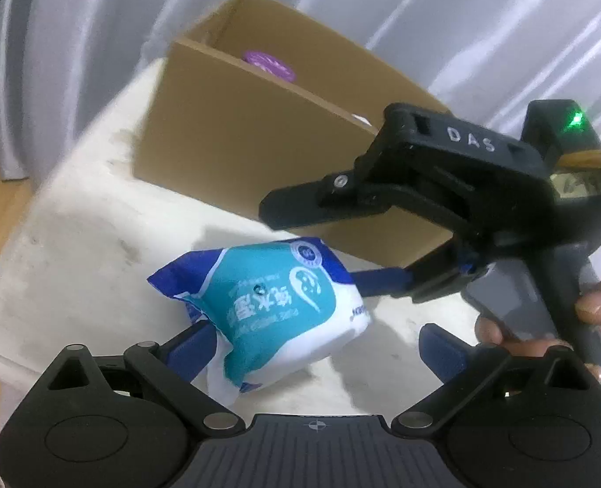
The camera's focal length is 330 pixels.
<question>Estimate the camera's range to pixel <141, 85>.
Options: 26.7 inches | 11.1 inches | 17.2 inches | 41.4 inches</question>
<answer>11.1 inches</answer>
<question>Distance of pixel <128, 261> from the lens?
Options: 7.3 inches | 1.7 inches | 15.0 inches | 3.5 inches</question>
<answer>7.3 inches</answer>
<question>Estimate the distance from the camera to pixel <346, 96>.
Options: 16.6 inches | 11.0 inches</question>
<answer>16.6 inches</answer>
<question>Can you tell how far pixel <430, 5> is from the camera?
Options: 3.0 inches | 14.4 inches | 6.6 inches</question>
<answer>14.4 inches</answer>
<question>How far does pixel <531, 269> lie from the point of view of this shot?
Options: 22.7 inches | 14.3 inches | 5.7 inches | 9.1 inches</question>
<answer>5.7 inches</answer>
<question>Range to pixel <102, 66>?
Options: 63.6 inches | 7.5 inches | 15.3 inches | 31.2 inches</question>
<answer>15.3 inches</answer>
<question>need distance pixel <102, 66> to pixel <531, 269>
Options: 12.8 inches | 77.4 inches | 42.4 inches | 23.3 inches</question>
<answer>23.3 inches</answer>
<question>Tell me the distance between the camera and pixel <78, 286>.
Options: 4.3 inches | 6.3 inches</question>
<answer>6.3 inches</answer>
